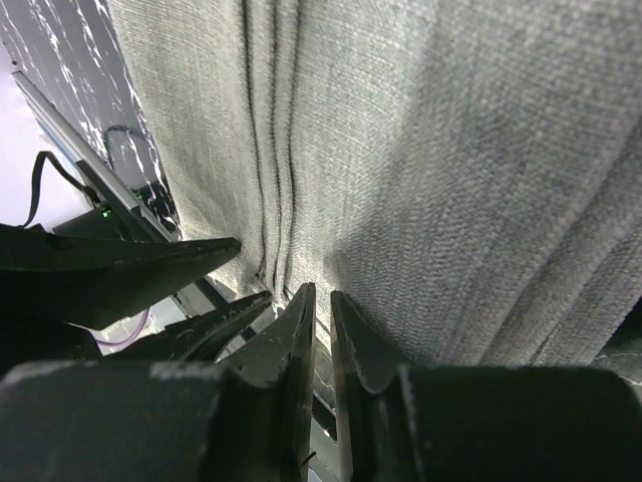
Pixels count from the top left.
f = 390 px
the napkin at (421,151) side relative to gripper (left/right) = right
